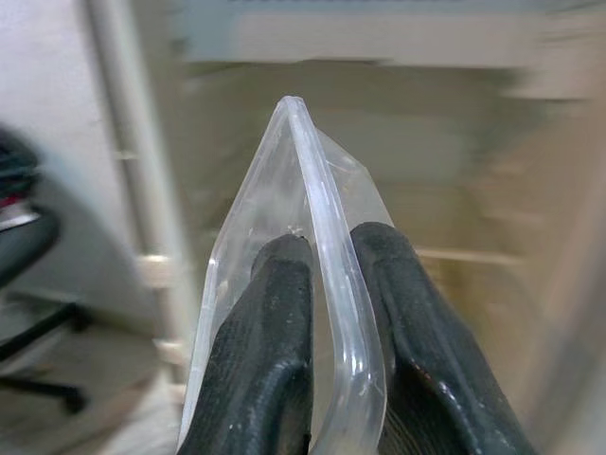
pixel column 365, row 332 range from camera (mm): 66
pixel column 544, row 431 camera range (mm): 369
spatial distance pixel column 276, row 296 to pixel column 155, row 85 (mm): 358
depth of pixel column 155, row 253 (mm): 409
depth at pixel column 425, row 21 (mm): 342
